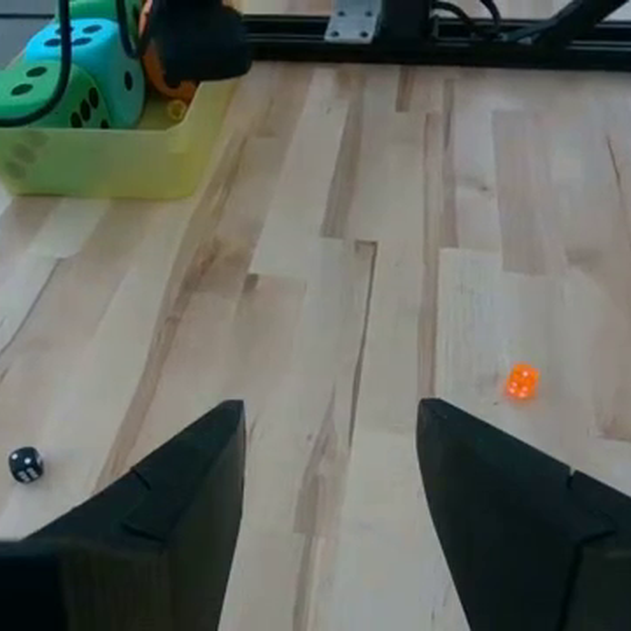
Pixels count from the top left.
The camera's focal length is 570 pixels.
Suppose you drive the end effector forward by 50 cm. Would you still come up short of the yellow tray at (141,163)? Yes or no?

No

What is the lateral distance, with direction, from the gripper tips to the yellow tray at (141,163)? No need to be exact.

12 cm to the left

